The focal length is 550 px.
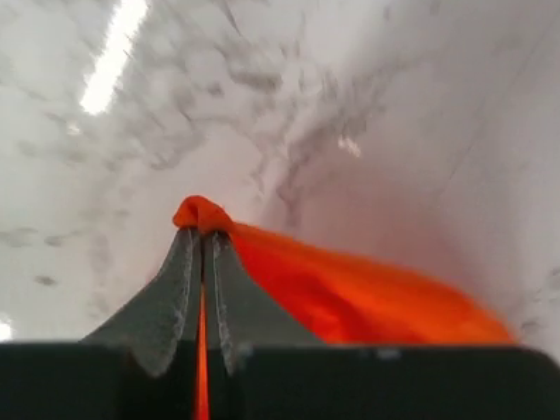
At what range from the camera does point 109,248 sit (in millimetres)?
308

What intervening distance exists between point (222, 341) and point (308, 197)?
0.741ft

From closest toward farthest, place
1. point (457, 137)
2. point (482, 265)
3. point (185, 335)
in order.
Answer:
point (185, 335) < point (457, 137) < point (482, 265)

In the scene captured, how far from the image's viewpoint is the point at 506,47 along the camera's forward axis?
277mm

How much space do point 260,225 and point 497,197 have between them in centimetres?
12.4

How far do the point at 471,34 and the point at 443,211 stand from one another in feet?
0.299

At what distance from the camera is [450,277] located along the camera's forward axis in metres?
0.318

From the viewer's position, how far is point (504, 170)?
298 millimetres

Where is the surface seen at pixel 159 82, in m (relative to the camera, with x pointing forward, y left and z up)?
(0.278, 0.063, 0.066)

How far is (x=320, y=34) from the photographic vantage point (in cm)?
27.3

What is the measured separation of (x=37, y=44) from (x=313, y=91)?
145 mm

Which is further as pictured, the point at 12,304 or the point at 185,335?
the point at 12,304

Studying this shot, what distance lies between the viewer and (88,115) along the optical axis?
11.11 inches

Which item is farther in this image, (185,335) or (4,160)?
(4,160)

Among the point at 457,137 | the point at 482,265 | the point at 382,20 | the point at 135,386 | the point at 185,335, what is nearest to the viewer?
the point at 135,386

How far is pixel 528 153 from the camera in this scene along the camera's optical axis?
29.5 centimetres

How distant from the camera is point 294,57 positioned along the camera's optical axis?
276mm

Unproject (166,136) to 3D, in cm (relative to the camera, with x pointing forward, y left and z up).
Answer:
(28.7, 6.0, 3.9)

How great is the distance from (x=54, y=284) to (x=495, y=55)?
268 mm

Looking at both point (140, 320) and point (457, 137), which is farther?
point (457, 137)

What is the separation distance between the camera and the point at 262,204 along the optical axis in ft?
0.987

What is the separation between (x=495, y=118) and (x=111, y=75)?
19.7 centimetres

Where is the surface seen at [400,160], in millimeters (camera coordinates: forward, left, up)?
(295, -62, 26)
